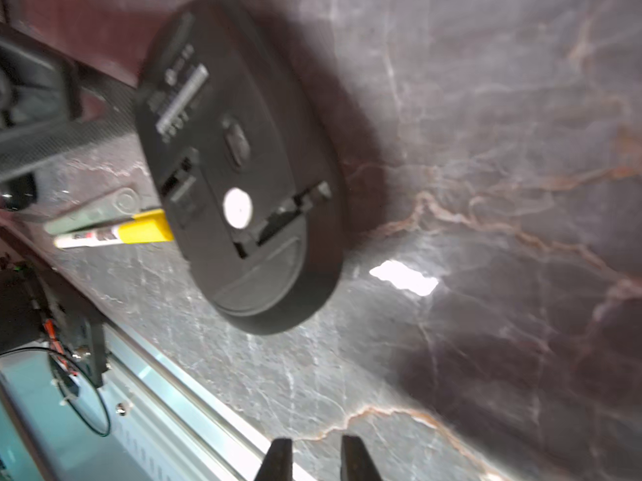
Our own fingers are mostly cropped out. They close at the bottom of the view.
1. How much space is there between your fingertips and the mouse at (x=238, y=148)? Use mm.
About 84 mm.
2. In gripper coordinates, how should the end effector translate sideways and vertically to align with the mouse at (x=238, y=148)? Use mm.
21 mm left, 75 mm up.
